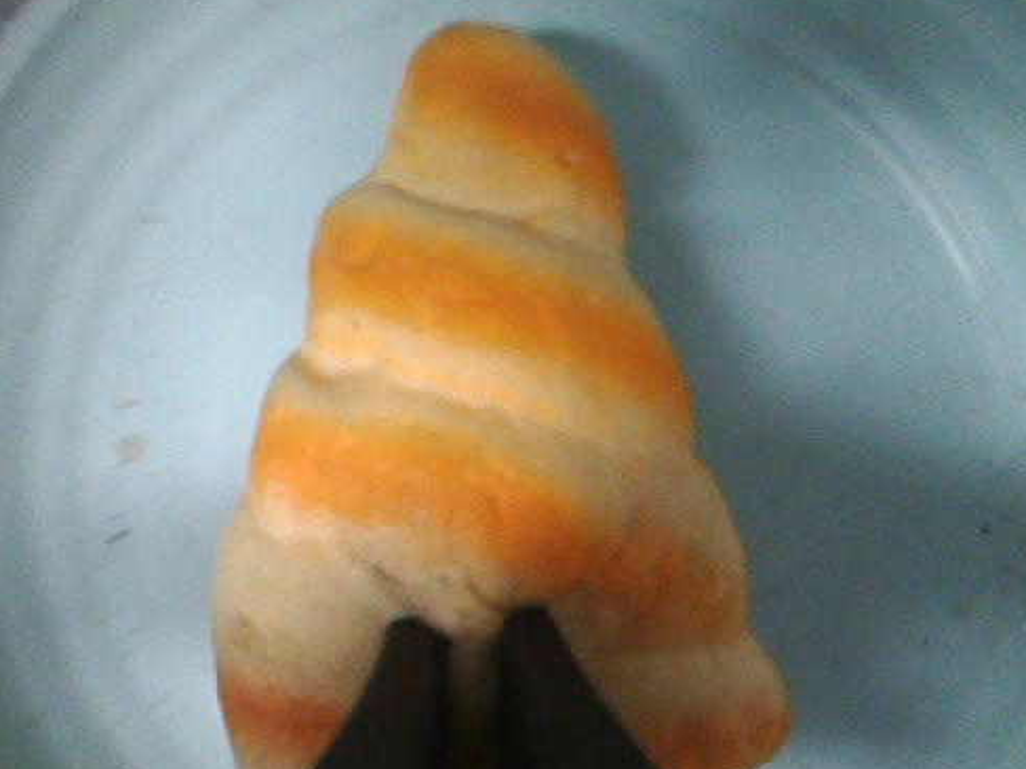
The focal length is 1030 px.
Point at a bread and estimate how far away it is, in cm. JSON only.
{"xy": [477, 437], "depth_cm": 11.0}
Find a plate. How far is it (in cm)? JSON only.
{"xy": [883, 169], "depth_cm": 17.5}
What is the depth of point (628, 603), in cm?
11.4
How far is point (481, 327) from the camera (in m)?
0.113
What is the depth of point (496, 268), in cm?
11.6
